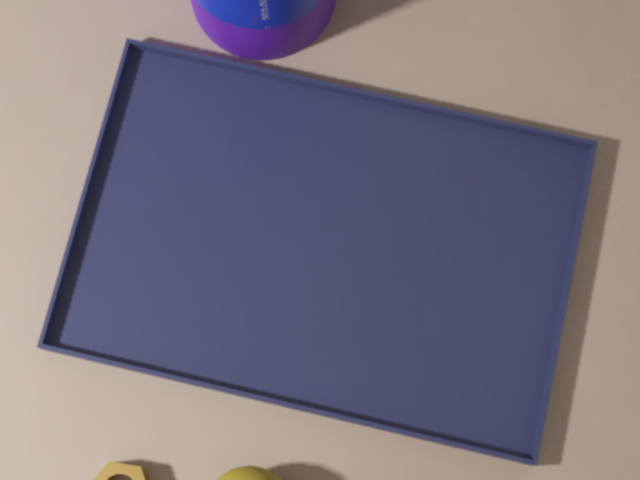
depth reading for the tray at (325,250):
53 centimetres.
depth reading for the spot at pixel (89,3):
57 centimetres.
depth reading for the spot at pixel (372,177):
54 centimetres.
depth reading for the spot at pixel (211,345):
53 centimetres.
